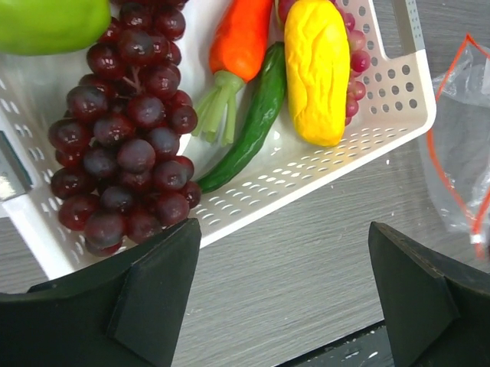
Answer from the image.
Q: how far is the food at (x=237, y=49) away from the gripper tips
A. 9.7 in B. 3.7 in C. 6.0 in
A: C
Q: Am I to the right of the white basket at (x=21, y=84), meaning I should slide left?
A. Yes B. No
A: A
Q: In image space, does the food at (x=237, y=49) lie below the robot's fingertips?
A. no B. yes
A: A
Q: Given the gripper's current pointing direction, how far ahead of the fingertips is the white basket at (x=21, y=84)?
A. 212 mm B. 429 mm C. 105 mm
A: C
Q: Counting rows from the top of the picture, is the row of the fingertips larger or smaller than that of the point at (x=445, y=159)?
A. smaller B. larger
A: B
